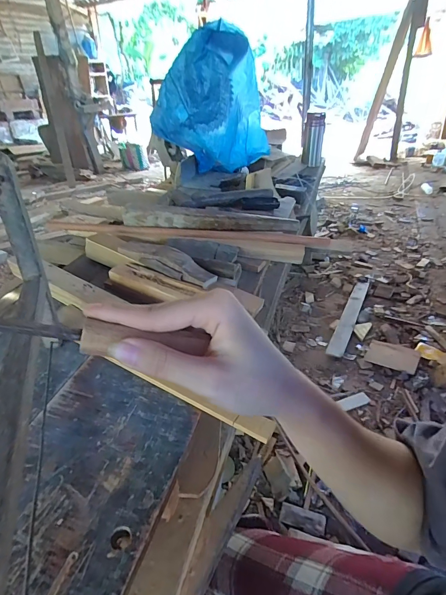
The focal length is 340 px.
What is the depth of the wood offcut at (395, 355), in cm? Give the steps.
Opposite edges: (367, 348), (418, 364)
True span: about 22.2 cm
Span in pixels = sqrt((418 - 367)^2 + (364 - 348)^2) = 53 px
Distance = focal length * true span / span in pixels = 340 * 22.2 / 53 = 142.4 cm
